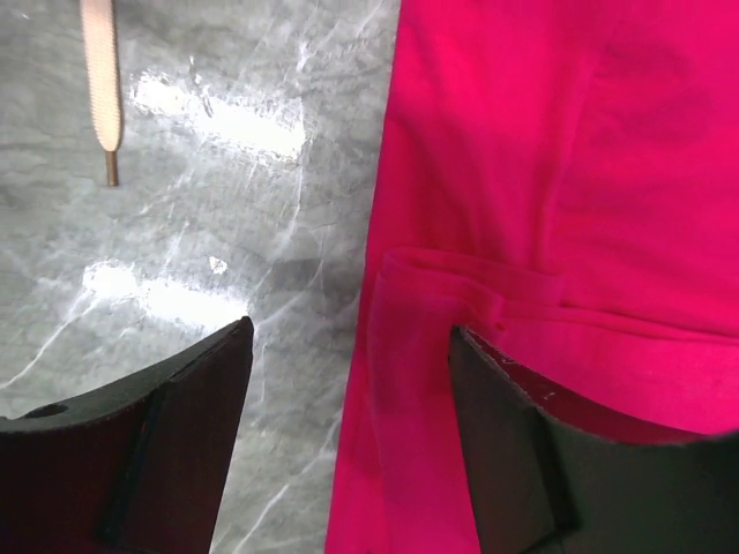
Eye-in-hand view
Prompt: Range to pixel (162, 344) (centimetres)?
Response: around 19.3 cm

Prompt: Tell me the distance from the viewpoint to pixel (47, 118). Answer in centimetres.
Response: around 16.8 cm

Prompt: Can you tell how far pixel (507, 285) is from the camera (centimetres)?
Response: around 18.1 cm

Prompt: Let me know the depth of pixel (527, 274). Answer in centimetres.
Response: around 18.3 cm

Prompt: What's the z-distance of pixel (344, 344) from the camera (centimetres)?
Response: around 20.0 cm

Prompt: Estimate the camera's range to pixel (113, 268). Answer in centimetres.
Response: around 18.4 cm

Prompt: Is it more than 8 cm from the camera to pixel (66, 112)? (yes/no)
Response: yes

